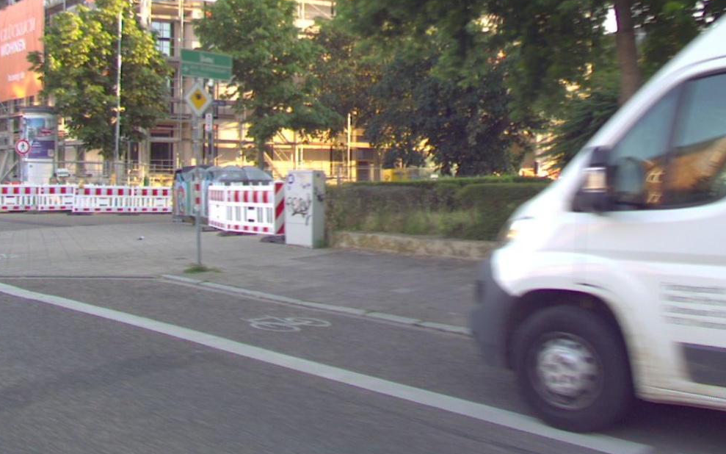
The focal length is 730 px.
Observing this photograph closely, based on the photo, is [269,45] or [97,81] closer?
[269,45]

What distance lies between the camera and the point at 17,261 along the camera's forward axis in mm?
12113

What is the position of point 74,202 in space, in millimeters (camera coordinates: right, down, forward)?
(-10836, -948, 28062)

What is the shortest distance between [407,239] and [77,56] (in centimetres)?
2288

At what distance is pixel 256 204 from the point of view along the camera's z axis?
15397mm

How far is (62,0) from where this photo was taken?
44.6 m

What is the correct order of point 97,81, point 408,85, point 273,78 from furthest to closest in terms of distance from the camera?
1. point 97,81
2. point 408,85
3. point 273,78

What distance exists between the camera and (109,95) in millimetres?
32141

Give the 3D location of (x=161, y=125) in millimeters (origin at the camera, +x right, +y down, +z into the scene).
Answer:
(-10872, -5360, 39781)

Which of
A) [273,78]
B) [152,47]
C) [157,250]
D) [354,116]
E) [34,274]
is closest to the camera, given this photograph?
[34,274]

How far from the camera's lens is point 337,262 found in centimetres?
1234

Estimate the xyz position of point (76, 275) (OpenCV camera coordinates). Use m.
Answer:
(-4.06, 0.65, 10.68)

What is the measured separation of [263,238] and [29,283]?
6585 millimetres

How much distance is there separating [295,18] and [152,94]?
31.0 ft

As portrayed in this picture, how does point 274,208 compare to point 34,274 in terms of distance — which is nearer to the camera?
point 34,274

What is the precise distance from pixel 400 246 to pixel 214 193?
6.37m

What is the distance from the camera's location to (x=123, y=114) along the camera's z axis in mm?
32024

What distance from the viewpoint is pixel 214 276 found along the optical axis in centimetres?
1066

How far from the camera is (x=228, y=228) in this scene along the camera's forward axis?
16296 mm

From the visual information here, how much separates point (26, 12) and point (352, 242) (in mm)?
40252

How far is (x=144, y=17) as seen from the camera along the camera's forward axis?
3704 centimetres

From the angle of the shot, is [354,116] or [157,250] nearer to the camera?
[157,250]

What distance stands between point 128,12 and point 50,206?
942 cm
